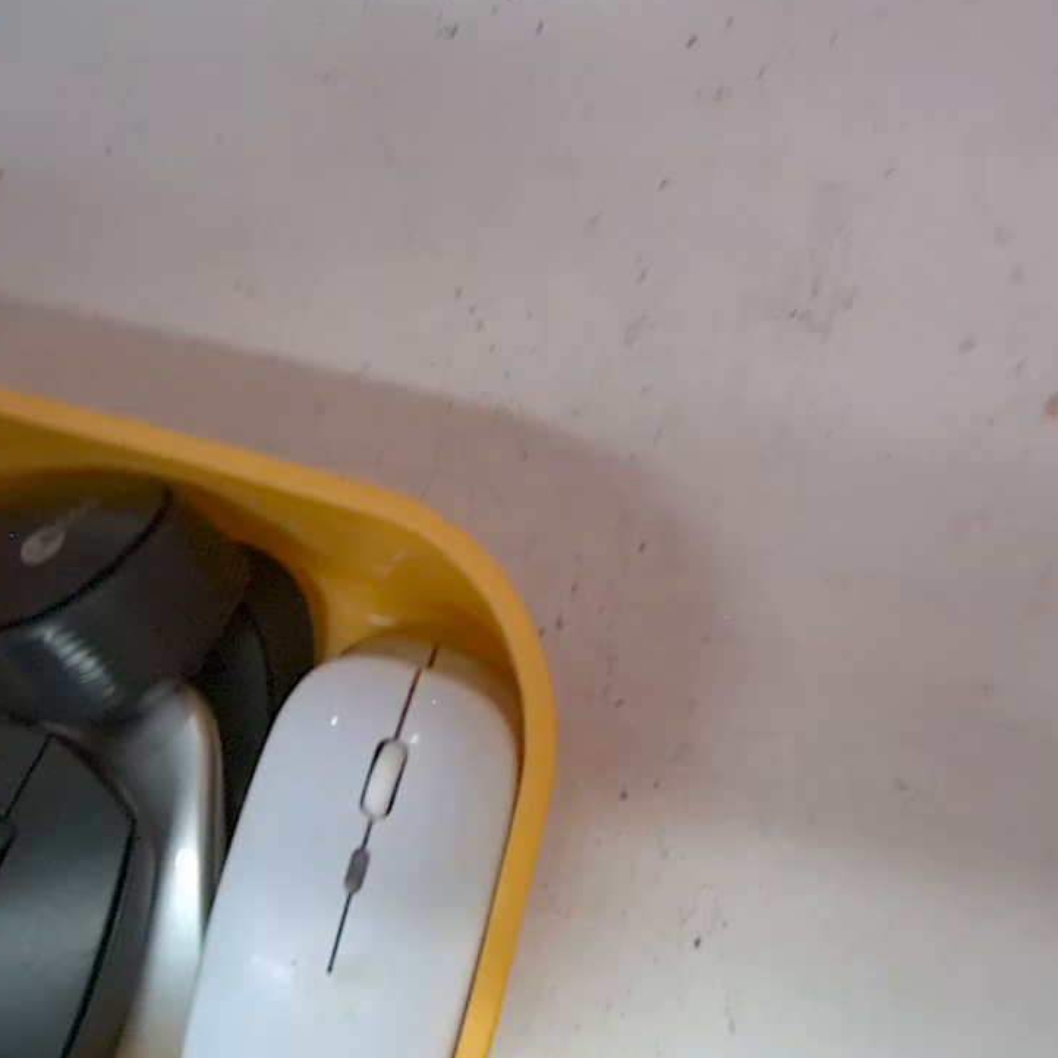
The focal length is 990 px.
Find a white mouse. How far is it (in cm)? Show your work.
Position in the image: (352, 910)
Opposite edges: (218, 891), (478, 956)
Span in pixels = sqrt((478 - 218)^2 + (956 - 891)^2) = 268 px
Physical span ≈ 5.7 cm
Distance = focal length * physical span / span in pixels = 990 * 5.7 / 268 = 21.1 cm
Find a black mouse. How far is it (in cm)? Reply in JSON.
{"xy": [0, 910], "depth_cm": 21.1}
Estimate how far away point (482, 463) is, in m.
0.28
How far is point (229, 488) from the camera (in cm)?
22.4
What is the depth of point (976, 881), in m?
0.24
